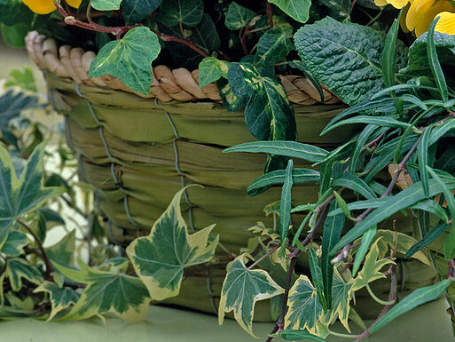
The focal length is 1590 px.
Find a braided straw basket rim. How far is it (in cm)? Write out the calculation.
Pixel: (162, 75)
Opposite edges: (30, 58), (341, 102)
Apparent span = √((341 - 30)² + (102 - 58)²) = 314 px
Physical span ≈ 18.0 cm
Depth = focal length · physical span / apparent span = 1590 · 18.0 / 314 = 91.1 cm
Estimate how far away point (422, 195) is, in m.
0.800
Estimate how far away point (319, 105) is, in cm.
91.1
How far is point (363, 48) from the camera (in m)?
0.890
